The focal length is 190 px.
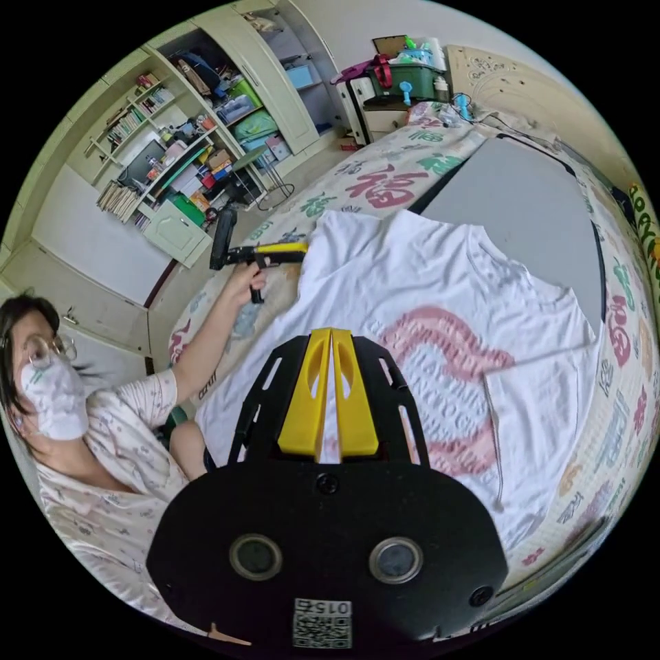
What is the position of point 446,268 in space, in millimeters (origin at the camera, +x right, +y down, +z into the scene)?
(190, -108, 264)

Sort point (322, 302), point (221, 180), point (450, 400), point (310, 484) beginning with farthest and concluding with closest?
point (221, 180) → point (322, 302) → point (450, 400) → point (310, 484)

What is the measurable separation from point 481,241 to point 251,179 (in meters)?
2.370

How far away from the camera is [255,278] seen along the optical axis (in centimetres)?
35.4

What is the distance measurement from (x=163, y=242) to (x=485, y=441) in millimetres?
2613

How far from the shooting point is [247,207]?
180.9 centimetres

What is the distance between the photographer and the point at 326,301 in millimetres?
329

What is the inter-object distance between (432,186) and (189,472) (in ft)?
3.053

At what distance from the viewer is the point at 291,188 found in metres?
1.715

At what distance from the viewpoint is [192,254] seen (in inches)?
71.72

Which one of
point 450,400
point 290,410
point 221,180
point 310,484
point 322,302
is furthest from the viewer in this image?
point 221,180

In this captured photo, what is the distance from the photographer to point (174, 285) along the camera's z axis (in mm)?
1971

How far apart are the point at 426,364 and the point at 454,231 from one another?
251 mm

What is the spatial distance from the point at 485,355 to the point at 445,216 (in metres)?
0.296

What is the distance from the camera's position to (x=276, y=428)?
64 mm

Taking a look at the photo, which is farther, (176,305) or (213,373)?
(176,305)

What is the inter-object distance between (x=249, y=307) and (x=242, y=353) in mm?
104

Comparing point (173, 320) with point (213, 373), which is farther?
point (173, 320)

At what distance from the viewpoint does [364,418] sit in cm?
6.8

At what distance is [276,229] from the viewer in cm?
50.4

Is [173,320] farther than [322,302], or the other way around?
[173,320]

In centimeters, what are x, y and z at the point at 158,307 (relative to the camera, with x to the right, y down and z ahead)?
(-227.4, -38.7, 200.3)

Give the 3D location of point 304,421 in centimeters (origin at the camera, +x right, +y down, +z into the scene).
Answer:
(-0.9, 3.2, 6.8)
